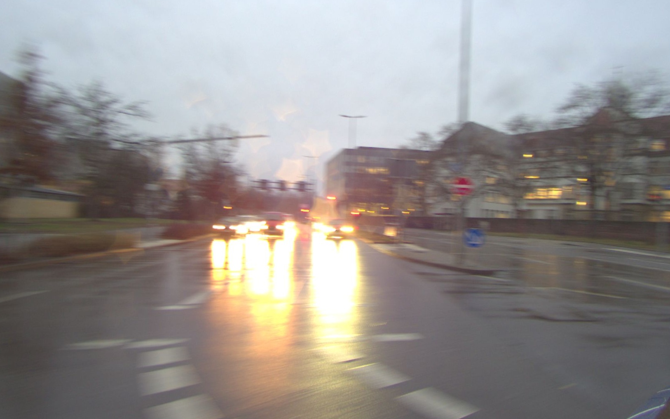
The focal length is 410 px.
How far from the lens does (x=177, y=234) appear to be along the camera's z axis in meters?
24.7

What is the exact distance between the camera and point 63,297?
7184 mm

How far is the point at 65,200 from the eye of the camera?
4807 cm

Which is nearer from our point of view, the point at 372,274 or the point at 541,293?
the point at 541,293

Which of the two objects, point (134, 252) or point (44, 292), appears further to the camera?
point (134, 252)

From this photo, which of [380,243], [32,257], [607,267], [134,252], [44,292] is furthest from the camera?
[380,243]

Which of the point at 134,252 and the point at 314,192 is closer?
the point at 134,252

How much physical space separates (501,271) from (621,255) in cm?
1010

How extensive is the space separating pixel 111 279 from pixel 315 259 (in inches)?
277

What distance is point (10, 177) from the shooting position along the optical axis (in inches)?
465

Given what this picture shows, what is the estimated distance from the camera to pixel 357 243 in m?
23.5

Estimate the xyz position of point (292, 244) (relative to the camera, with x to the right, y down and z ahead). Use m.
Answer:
(-2.28, 1.81, 21.72)

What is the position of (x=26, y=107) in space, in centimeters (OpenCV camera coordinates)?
(-954, -304, 1211)

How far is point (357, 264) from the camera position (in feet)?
43.7

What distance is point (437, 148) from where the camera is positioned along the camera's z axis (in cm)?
7140

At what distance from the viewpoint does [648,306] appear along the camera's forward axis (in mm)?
7396

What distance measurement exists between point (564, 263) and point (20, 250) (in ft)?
59.4

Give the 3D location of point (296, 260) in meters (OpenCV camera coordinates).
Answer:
(-1.36, 1.71, 14.11)

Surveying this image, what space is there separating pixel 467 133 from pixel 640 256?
5780 centimetres

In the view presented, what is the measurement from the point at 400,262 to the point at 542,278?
4.63m

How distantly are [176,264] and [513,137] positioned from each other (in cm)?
6347

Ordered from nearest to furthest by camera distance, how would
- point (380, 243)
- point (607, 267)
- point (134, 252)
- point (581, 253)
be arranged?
point (607, 267), point (134, 252), point (581, 253), point (380, 243)

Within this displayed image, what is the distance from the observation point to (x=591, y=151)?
34548mm
